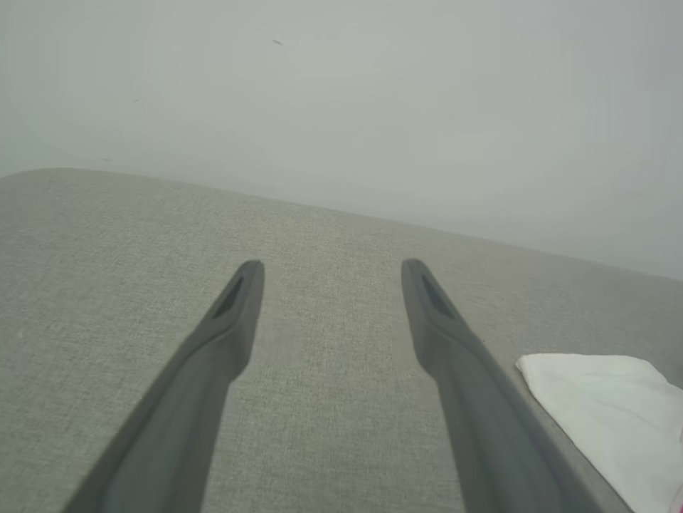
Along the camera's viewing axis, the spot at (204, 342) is 7.4 cm out.
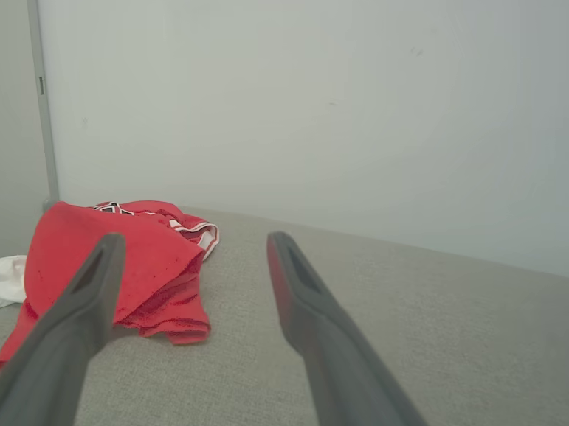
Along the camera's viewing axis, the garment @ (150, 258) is 30.3 cm out.
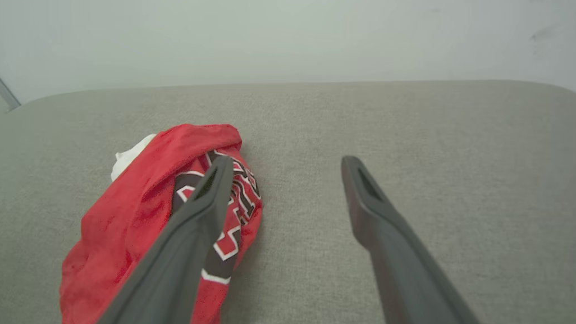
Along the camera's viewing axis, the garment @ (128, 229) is 18.1 cm out.
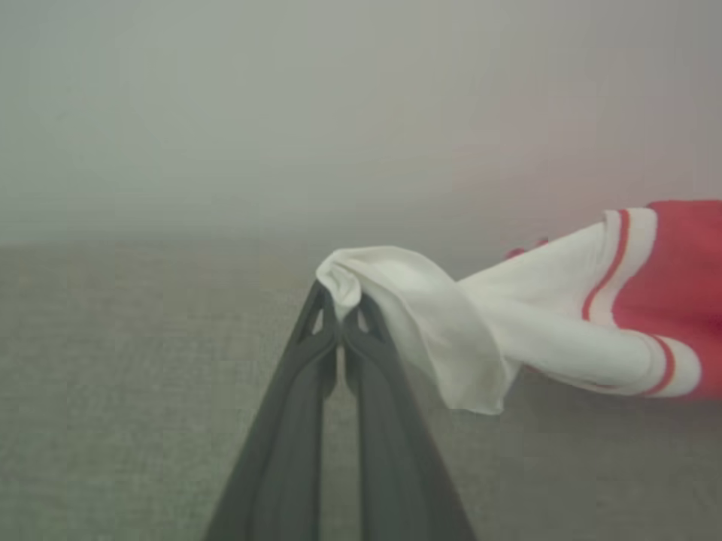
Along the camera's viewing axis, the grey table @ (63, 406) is 15.4 cm out.
